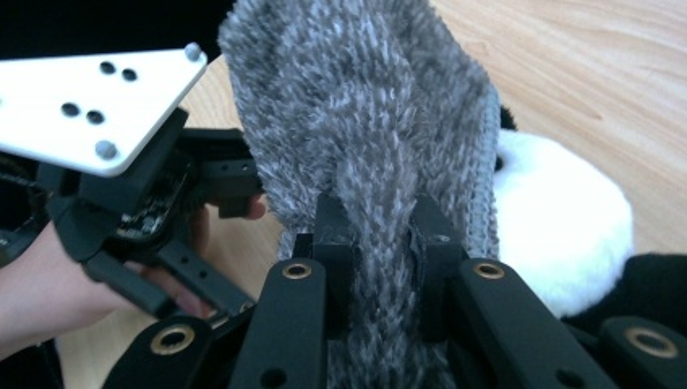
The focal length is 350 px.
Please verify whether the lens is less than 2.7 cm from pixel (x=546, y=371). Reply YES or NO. NO
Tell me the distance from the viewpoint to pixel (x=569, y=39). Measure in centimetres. 25.4 cm
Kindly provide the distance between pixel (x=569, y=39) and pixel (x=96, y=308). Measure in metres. 0.342 m
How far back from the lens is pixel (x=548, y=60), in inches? 9.9 in
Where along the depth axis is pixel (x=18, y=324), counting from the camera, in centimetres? 17.5 cm
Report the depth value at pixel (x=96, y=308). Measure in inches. 6.8 in
